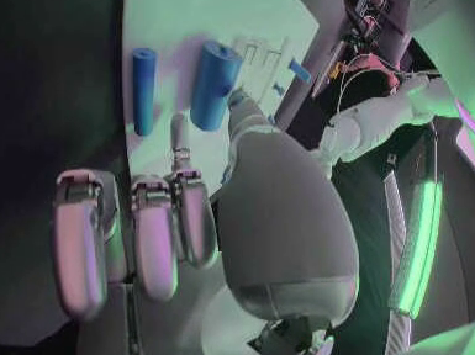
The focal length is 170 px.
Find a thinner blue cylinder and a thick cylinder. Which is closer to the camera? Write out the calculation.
Thinner blue cylinder: pixel (143, 89), depth ≈ 9.9 cm
Thick cylinder: pixel (215, 85), depth ≈ 12.5 cm
Comparison: 9.9 < 12.5
Closer to the camera: thinner blue cylinder
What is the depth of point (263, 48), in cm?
16.1
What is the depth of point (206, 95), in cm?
13.2
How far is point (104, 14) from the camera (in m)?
0.063
